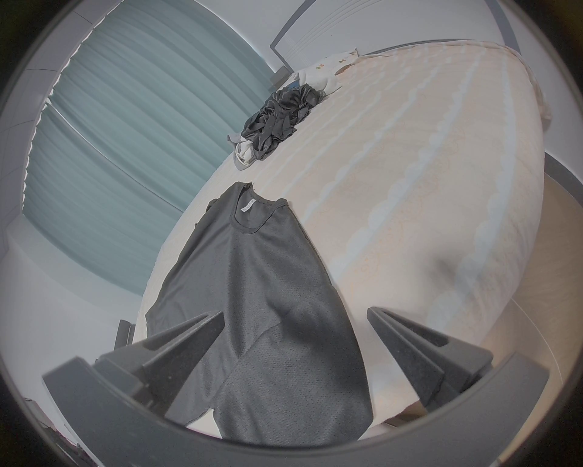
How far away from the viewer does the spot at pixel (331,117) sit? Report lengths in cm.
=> Looks like 28.8cm.
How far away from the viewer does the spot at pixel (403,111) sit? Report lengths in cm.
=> Looks like 15.9cm.
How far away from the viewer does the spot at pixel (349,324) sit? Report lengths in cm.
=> Looks like 9.4cm.
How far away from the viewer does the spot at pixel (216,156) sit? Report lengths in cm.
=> Looks like 138.1cm.
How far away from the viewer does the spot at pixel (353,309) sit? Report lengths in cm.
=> Looks like 9.8cm.
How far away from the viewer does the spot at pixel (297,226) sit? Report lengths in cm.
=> Looks like 17.4cm.
